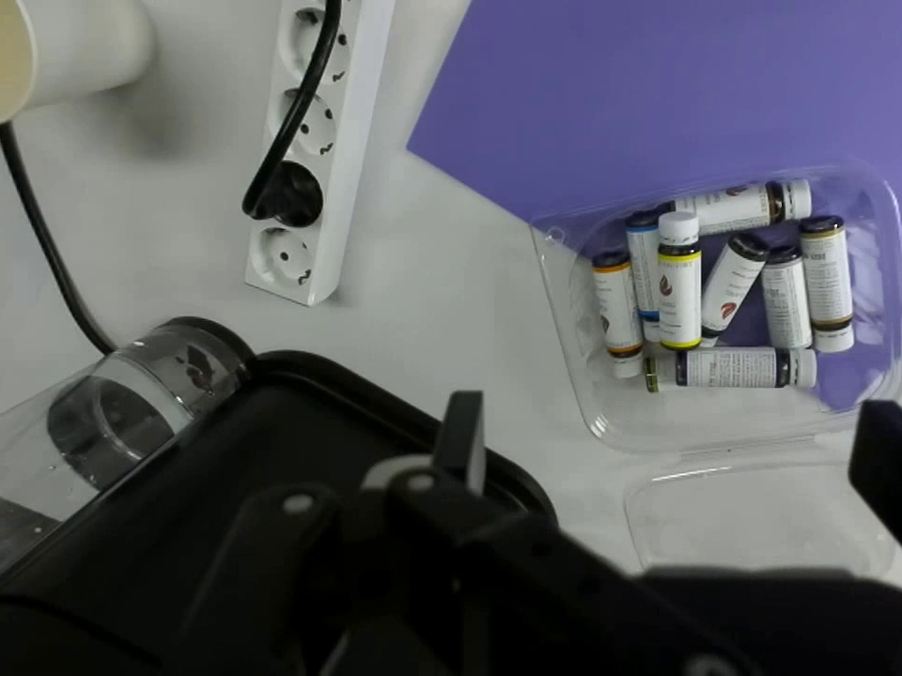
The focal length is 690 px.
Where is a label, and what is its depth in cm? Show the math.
Location: (678, 287)
Endpoints: (680, 255), (680, 348)
Span in pixels = 348 − 255 = 93 px
Physical span ≈ 5.5 cm
Distance from the camera = focal length × physical span ÷ span in pixels = 690 × 5.5 ÷ 93 = 40.8 cm
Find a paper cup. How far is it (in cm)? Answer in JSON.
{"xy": [32, 53], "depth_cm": 33.2}
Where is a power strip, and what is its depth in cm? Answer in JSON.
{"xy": [295, 254], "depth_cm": 43.7}
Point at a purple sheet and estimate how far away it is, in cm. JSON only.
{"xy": [608, 97], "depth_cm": 39.3}
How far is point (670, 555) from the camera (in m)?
0.513
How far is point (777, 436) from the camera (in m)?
0.457
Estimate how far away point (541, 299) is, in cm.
44.9
